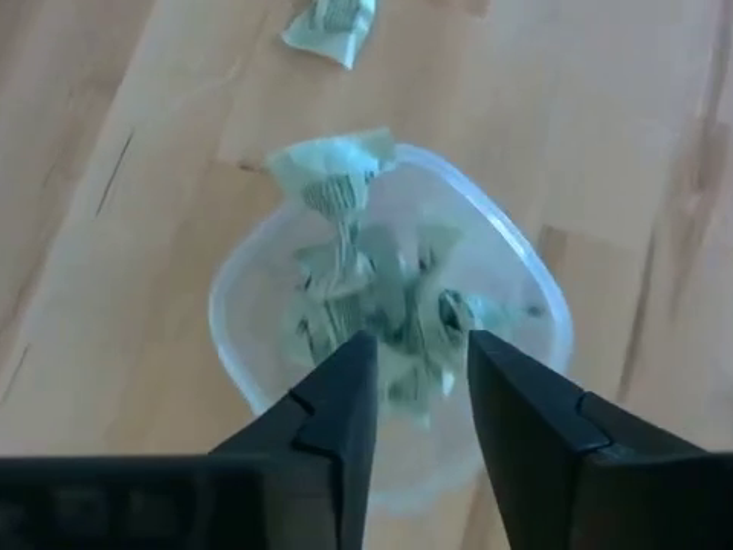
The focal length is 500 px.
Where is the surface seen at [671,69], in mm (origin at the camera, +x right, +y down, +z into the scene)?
(128, -87, 203)

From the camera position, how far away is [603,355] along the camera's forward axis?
0.609 feet

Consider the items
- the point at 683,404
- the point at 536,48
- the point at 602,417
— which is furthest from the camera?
the point at 536,48

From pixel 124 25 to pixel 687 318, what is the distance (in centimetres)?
25.5

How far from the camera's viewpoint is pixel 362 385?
0.267ft

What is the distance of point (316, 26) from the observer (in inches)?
7.93

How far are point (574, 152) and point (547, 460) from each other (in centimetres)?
16.3

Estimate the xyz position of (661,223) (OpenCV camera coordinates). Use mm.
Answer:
(118, -20, 193)

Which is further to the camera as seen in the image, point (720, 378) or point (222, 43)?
point (222, 43)

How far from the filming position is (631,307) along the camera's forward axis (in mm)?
188

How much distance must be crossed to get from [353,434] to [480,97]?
16.7 centimetres

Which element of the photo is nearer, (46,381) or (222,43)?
(46,381)

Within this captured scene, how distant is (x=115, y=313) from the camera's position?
0.620 feet

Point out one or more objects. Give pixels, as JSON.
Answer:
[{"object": "clear cup", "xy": [390, 307]}]

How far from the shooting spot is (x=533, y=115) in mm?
200

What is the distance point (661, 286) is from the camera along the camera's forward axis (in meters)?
0.189

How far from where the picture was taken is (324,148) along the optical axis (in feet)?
0.421

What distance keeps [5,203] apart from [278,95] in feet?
0.371
